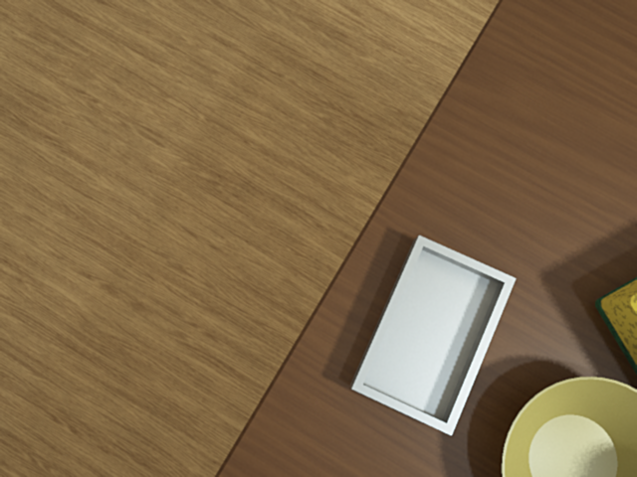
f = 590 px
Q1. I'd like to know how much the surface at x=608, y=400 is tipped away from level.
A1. 50°.

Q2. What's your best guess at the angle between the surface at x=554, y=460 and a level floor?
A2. 0°.

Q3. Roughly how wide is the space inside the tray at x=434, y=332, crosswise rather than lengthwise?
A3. 4.8 centimeters.

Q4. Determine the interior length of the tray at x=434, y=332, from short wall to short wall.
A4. 8.1 centimeters.

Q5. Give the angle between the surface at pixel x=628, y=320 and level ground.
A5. 90°.

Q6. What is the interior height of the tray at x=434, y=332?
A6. 1.2 centimeters.

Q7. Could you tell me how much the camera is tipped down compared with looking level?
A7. 82°.

